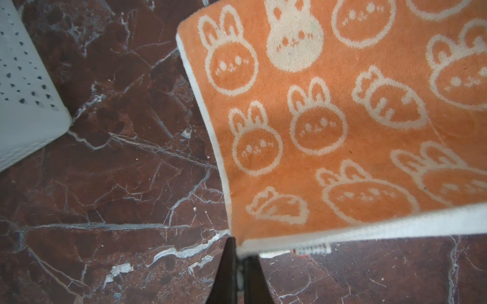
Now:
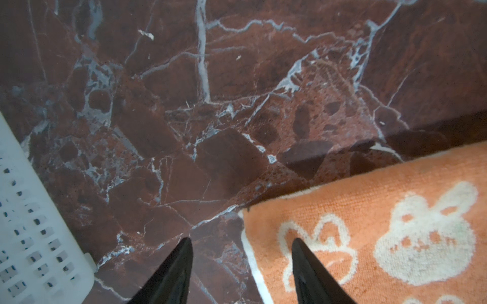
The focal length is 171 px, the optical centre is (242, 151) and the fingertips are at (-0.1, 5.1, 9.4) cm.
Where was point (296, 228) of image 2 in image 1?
[209, 20]
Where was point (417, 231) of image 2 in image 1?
[289, 31]
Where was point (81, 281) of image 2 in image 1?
[60, 114]
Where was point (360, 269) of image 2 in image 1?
[260, 68]
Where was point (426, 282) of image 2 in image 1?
[300, 68]
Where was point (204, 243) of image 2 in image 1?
[160, 80]
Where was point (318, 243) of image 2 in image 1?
[224, 33]
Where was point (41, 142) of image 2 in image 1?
[32, 10]
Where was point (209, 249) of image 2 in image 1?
[163, 84]
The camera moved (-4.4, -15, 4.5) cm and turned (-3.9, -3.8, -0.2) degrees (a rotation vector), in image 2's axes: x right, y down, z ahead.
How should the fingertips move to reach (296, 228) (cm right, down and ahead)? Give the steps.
Match in image 1: (209, 20)
Lens distortion: small, but non-square pixels can throw off triangulation
Depth by eye ≈ 9.4 cm
Right of the camera ≈ 3.0 cm
Down from the camera ≈ 3.9 cm
Offset = (right, down, depth) − fingertips = (3.0, 3.9, 9.4) − (-0.1, 5.1, 9.4) = (3.1, -1.2, 0.0) cm
Between the fingers? maybe
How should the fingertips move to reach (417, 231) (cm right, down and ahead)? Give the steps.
Match in image 1: (289, 31)
Lens distortion: small, but non-square pixels can throw off triangulation
Depth by eye ≈ 9.4 cm
Right of the camera ≈ 9.6 cm
Down from the camera ≈ 4.2 cm
Offset = (right, down, depth) − fingertips = (9.6, 4.2, 9.4) − (-0.1, 5.1, 9.4) = (9.7, -0.9, 0.0) cm
Between the fingers? no
